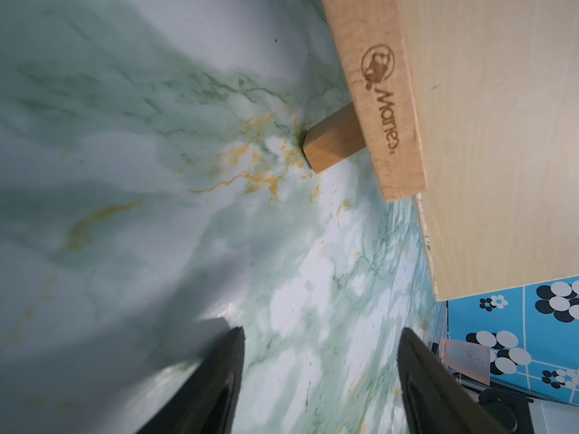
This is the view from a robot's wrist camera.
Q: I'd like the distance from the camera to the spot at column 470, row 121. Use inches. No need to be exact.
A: Close to 4 in.
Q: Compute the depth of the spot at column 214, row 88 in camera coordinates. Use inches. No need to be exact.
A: Estimated at 3 in.
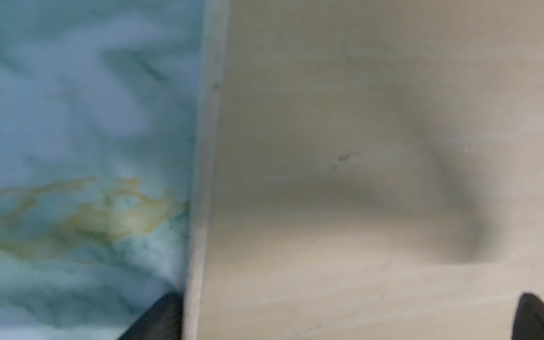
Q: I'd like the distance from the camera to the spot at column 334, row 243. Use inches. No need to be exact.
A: Close to 4 in.
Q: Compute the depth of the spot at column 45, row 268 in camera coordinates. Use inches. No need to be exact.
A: Estimated at 4 in.
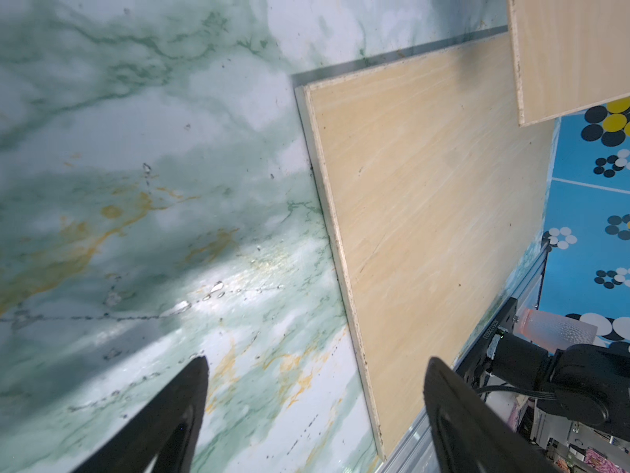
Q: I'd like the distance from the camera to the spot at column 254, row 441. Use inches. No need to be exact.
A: Close to 6 in.
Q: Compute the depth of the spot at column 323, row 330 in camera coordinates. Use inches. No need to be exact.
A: Estimated at 7 in.
